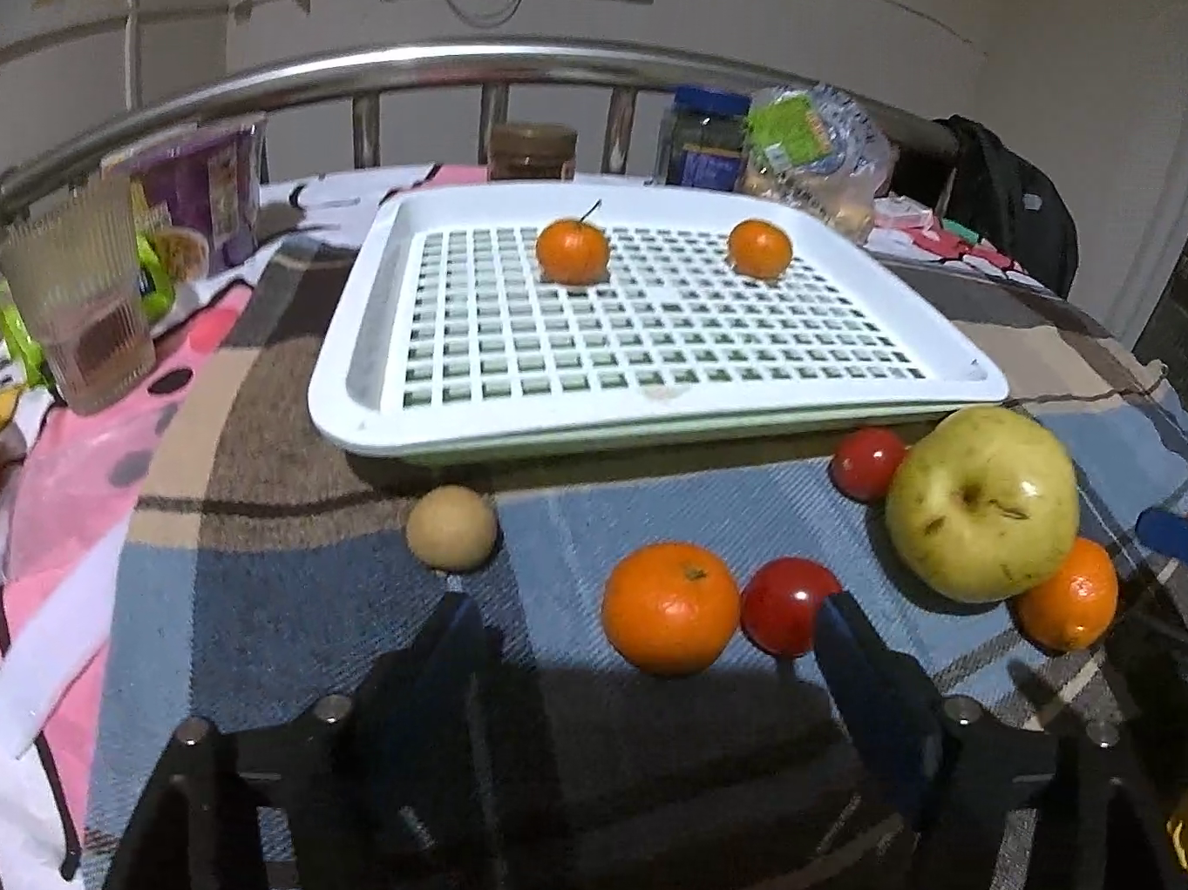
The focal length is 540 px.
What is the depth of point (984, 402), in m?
0.217
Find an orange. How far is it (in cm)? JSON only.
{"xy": [668, 607], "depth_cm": 12.9}
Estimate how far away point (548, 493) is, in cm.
18.4
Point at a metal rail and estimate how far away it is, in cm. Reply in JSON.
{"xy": [498, 62], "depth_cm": 42.8}
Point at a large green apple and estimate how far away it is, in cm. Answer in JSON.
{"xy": [984, 504], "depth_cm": 14.1}
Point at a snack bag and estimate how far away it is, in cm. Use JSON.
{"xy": [814, 150], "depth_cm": 40.9}
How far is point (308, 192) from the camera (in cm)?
39.5
